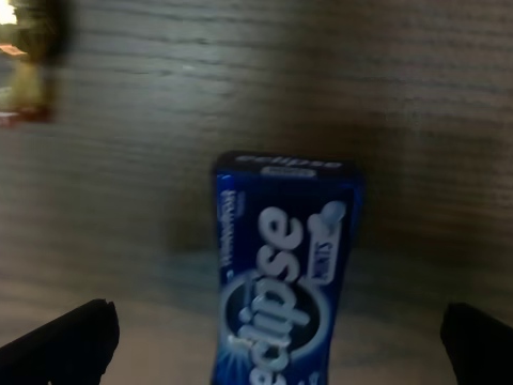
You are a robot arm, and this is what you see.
[INFO] lateral and vertical fingertip move to the gold-wrapped candy at (18,64): left 7.5 centimeters, then up 6.0 centimeters
